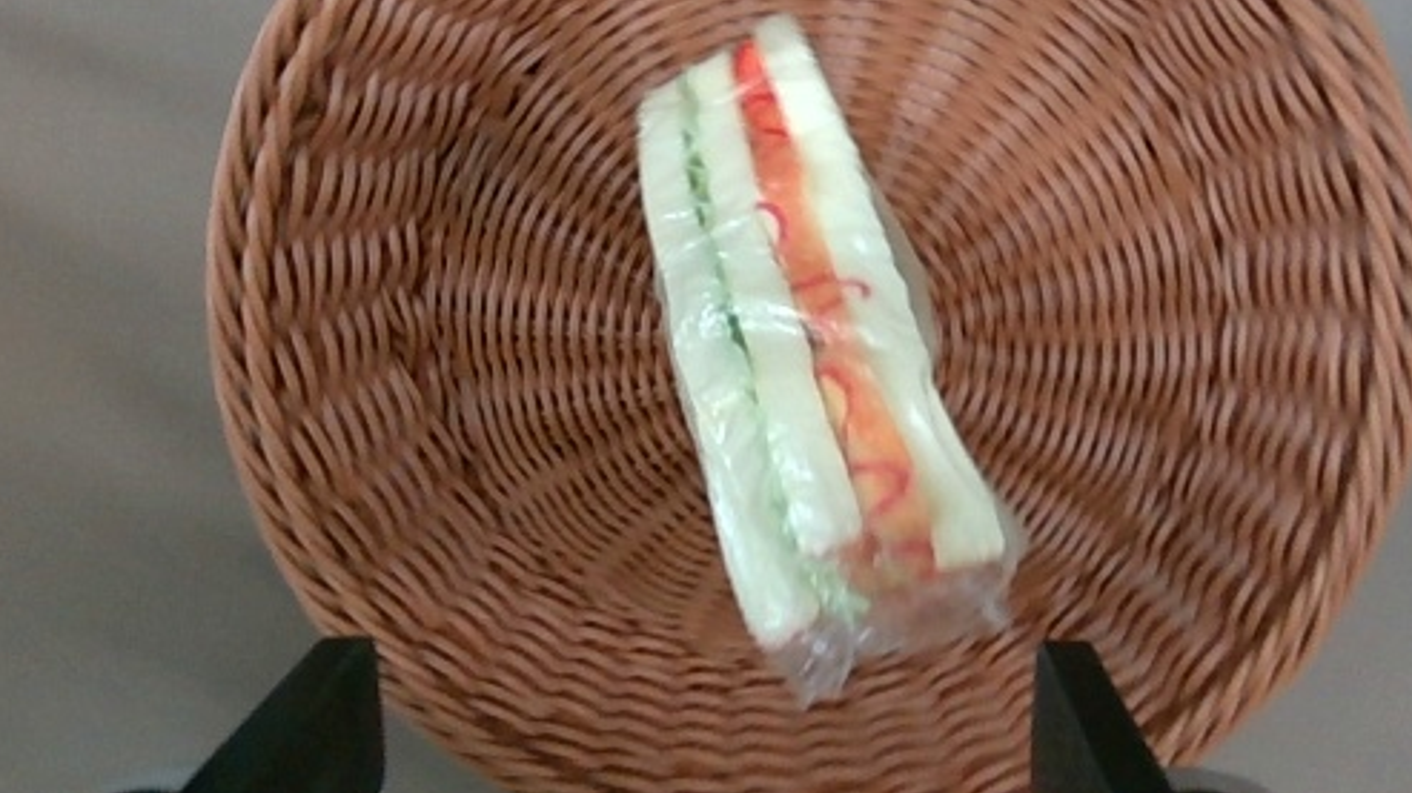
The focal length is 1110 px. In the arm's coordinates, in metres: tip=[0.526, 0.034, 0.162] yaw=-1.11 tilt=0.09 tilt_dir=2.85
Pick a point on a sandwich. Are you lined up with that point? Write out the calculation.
Sandwich: pixel (806, 362)
Going straight down, the gripper lands at: (743, 540)
Error right in the picture ≈ 0.011 m
Error up in the picture ≈ 0.027 m
Picture right, in the arm's axes = (cos(yaw), sin(yaw)) = (cos(-1.11), sin(-1.11)) = (0.445, -0.896)
Picture up, in the arm's axes = (-sin(yaw), cos(yaw)) = (0.896, 0.445)
Move = error right · picture right + error up · picture up = 0.011 · (0.445, -0.896) + 0.027 · (0.896, 0.445) = (0.029, 0.002) m
Target = tip + move = (0.526, 0.034) + (0.029, 0.002) = (0.555, 0.036) m
Distance to move = √(0.029² + 0.002²) = 0.029 m
Lined up (within 0.02 m)? 0.029 ≥ 0.02, so no
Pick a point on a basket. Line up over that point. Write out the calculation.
Basket: pixel (1164, 173)
Going straight down, the gripper lands at: (743, 540)
Error right in the picture ≈ 0.101 m
Error up in the picture ≈ 0.053 m
Picture right, in the arm's axes = (cos(yaw), sin(yaw)) = (cos(-1.11), sin(-1.11)) = (0.445, -0.896)
Picture up, in the arm's axes = (-sin(yaw), cos(yaw)) = (0.896, 0.445)
Move = error right · picture right + error up · picture up = 0.101 · (0.445, -0.896) + 0.053 · (0.896, 0.445) = (0.092, -0.067) m
Target = tip + move = (0.526, 0.034) + (0.092, -0.067) = (0.618, -0.033) m
Distance to move = √(0.092² + (-0.067)²) = 0.114 m
Lined up to begin with (within 0.02 m)? 0.114 ≥ 0.02, so no
